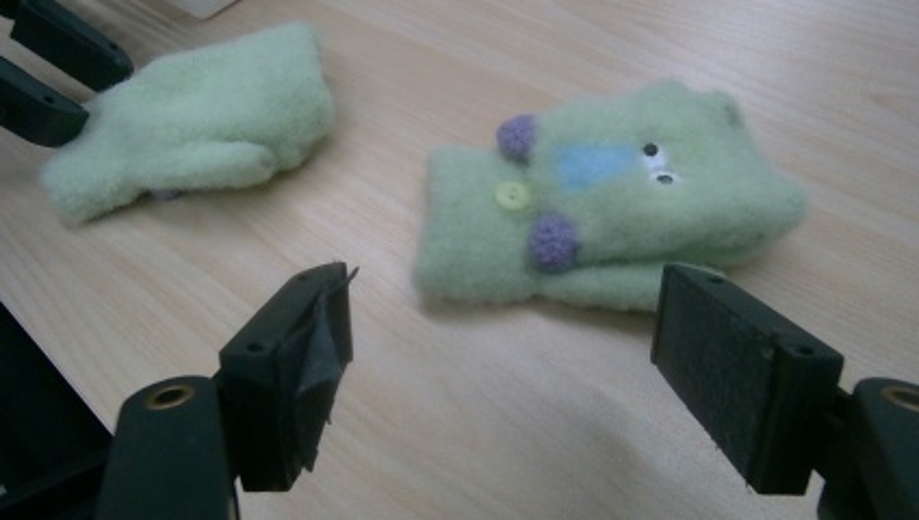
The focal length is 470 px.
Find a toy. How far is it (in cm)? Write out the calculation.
Position in the image: (623, 185)
Opposite edges: (418, 250), (771, 170)
Span in pixels = √((771 − 418)² + (250 − 170)²) = 362 px
Real span ≈ 10.6 cm
Distance = focal length × real span ÷ span in pixels = 470 × 10.6 ÷ 362 = 13.8 cm
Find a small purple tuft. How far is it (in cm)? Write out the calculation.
Position in the image: (519, 128)
Opposite edges: (515, 118), (515, 159)
Span in pixels = 159 − 118 = 41 px
Real span ≈ 1.4 cm
Distance = focal length × real span ÷ span in pixels = 470 × 1.4 ÷ 41 = 16.0 cm
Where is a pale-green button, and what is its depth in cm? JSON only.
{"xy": [512, 193], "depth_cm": 14.9}
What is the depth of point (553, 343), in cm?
14.0
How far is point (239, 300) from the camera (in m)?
0.16
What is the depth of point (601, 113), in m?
0.15
